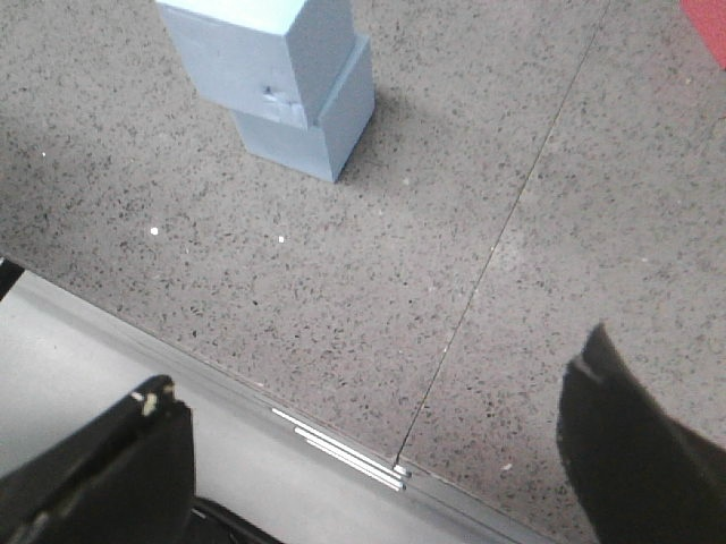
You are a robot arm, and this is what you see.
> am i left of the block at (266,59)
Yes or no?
No.
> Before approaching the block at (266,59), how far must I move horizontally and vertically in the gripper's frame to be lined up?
Left 43 mm / up 67 mm.
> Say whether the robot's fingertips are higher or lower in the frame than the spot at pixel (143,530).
Higher.
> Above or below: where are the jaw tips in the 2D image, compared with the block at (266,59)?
Below.
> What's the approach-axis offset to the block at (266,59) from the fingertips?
Approximately 149 mm.
